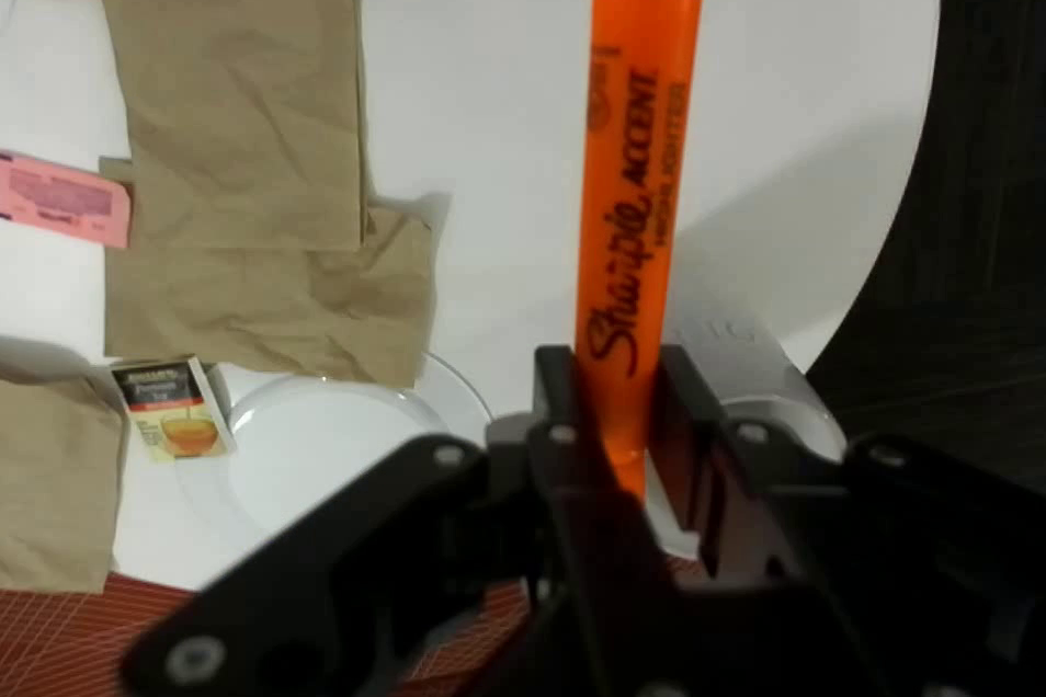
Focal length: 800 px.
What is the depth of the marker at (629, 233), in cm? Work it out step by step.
Real span ≈ 1.5 cm
Edges: (580, 229), (671, 238)
Span in the image = √((671 - 580)² + (238 - 229)²) = 91 px
Distance from the camera = focal length × real span / span in the image = 800 × 1.5 / 91 = 13.2 cm
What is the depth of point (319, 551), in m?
0.10
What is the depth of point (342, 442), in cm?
47.5
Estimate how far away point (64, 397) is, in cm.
43.3
